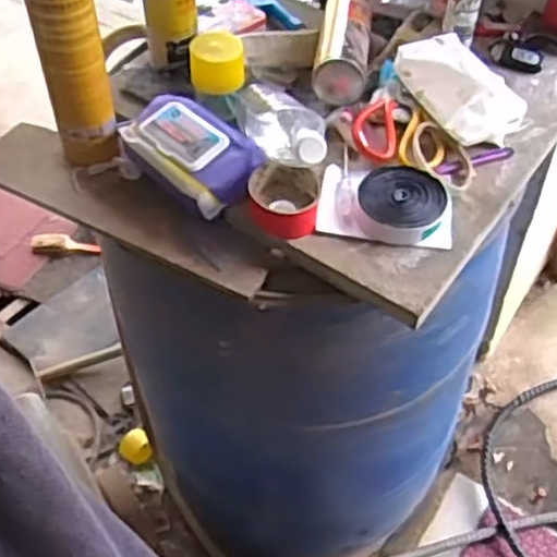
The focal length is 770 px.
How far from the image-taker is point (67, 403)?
1.841 m

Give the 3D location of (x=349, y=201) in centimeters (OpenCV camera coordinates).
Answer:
(8.0, -8.7, 85.6)

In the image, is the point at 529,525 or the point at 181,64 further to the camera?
the point at 529,525

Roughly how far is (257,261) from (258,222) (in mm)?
42

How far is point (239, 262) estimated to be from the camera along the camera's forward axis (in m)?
0.847

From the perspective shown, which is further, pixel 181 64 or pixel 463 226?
pixel 181 64

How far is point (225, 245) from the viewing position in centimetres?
86.3

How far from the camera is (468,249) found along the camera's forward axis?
823mm

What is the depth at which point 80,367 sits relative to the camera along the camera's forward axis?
6.055 ft

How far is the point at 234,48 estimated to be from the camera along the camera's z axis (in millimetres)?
907

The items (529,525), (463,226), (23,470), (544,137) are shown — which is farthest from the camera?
(529,525)

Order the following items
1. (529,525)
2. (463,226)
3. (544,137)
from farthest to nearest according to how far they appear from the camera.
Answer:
(529,525), (544,137), (463,226)

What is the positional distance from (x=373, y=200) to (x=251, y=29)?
0.358 metres

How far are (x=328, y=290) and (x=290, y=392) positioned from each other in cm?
33.1

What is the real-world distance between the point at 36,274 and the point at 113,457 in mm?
572

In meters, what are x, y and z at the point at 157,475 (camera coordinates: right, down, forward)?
(-0.252, 0.418, 1.683)

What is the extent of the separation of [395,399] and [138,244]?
0.396 m

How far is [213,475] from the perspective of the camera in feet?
4.527

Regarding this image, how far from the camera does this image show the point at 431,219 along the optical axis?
82.2 centimetres

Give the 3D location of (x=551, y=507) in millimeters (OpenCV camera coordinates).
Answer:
(598, 501, 1643)

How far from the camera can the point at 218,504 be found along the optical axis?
1.420 m

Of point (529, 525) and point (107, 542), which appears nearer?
point (107, 542)

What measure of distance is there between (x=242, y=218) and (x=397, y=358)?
10.39 inches
